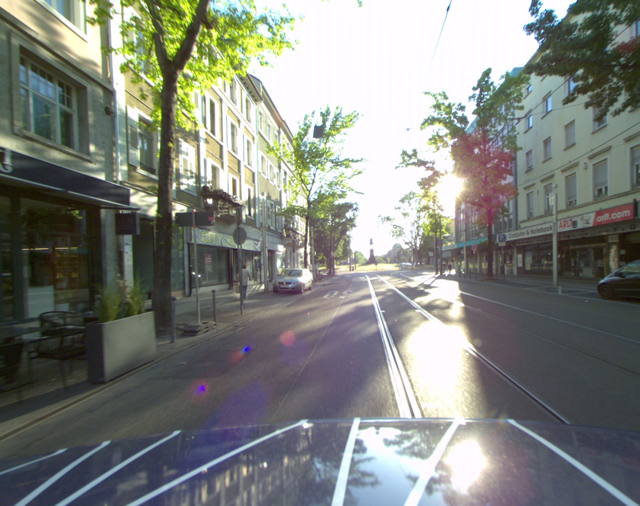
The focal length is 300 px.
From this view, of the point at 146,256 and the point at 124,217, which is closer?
the point at 124,217

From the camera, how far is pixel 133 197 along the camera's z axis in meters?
12.3

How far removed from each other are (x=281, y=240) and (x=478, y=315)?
25.3 m

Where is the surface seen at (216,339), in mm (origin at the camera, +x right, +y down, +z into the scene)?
(-2439, 2108, 7568)

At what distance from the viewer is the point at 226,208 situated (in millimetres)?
19124

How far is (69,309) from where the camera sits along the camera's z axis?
10.3 metres

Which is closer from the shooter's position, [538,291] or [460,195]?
[538,291]

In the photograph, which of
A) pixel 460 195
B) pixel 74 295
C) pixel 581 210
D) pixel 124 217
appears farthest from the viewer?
pixel 460 195

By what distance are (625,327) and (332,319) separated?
7709 millimetres

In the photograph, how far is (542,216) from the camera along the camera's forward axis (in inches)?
870

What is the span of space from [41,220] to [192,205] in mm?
5872

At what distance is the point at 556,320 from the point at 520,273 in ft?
69.3

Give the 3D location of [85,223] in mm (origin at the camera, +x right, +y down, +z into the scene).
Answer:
(-7491, -906, 10879)

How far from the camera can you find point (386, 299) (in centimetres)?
1391

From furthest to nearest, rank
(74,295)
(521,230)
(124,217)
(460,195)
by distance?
1. (521,230)
2. (460,195)
3. (124,217)
4. (74,295)

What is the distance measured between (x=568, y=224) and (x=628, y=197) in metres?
3.00

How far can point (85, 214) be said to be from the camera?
10891 mm

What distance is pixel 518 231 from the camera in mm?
22398

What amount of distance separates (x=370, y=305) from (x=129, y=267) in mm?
9115

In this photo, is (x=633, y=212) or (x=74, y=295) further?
(x=633, y=212)

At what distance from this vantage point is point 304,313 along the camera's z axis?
10977 mm

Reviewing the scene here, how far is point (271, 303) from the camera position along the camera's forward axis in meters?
14.3

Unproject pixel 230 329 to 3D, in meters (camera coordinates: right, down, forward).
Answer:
(-2.36, 2.12, 8.48)
